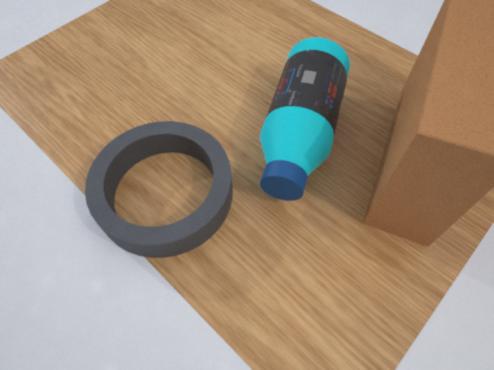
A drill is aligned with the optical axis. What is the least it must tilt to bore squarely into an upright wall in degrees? ~59°
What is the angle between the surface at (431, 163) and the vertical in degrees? ~0°
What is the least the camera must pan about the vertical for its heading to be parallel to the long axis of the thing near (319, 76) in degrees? ~18°
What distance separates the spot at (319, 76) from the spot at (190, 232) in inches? ~5.6 in
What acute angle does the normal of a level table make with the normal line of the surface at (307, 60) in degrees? ~14°
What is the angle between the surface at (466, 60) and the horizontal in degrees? ~0°
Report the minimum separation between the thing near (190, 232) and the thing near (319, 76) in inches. ~0.8 in
